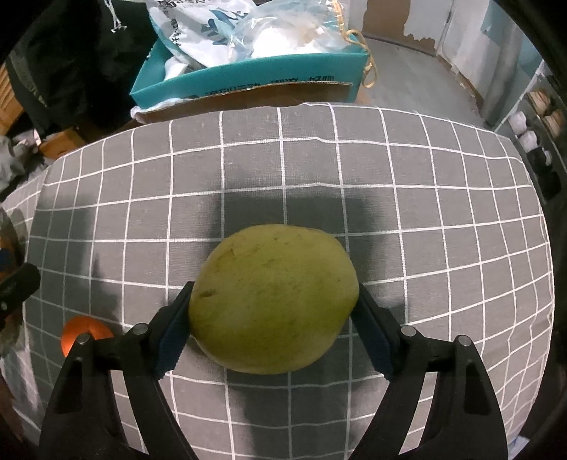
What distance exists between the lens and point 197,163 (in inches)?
5.65

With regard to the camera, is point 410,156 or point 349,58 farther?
point 349,58

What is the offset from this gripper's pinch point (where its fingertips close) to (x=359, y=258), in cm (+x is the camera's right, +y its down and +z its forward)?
(5.3, -1.8, 0.2)

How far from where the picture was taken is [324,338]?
0.080m

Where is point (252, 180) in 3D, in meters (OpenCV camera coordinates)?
(-0.014, -0.032, 0.141)

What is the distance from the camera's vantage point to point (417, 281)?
12.3cm

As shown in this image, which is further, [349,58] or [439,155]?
[349,58]

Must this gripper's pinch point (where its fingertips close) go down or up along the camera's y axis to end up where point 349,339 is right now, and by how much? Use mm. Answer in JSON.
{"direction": "down", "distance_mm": 32}

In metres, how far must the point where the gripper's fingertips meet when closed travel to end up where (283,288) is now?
0.055

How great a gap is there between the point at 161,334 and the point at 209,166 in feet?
0.368

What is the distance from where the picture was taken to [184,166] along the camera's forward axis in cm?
14.4

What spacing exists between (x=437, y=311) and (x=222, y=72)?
0.338 metres

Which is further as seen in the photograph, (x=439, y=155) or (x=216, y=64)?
(x=216, y=64)

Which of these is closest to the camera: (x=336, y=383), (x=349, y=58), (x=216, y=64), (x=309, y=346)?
(x=309, y=346)

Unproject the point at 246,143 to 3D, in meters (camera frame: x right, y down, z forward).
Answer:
(-0.019, -0.058, 0.139)

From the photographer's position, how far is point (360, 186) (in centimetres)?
13.8

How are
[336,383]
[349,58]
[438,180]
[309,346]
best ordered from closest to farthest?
[309,346] → [336,383] → [438,180] → [349,58]

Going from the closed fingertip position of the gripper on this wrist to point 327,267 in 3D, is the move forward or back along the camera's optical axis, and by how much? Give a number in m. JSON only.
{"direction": "back", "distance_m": 0.044}

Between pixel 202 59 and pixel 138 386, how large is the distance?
1.240 ft

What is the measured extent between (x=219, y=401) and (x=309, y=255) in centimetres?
11.9

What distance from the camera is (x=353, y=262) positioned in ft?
0.429

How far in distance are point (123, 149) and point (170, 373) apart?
18.2 centimetres

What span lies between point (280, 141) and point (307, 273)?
0.096 meters

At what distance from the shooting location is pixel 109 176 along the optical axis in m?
0.149

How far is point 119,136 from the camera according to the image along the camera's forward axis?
0.479ft

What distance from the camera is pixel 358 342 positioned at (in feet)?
0.385

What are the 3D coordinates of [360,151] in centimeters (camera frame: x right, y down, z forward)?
(6.1, -5.5, 13.8)
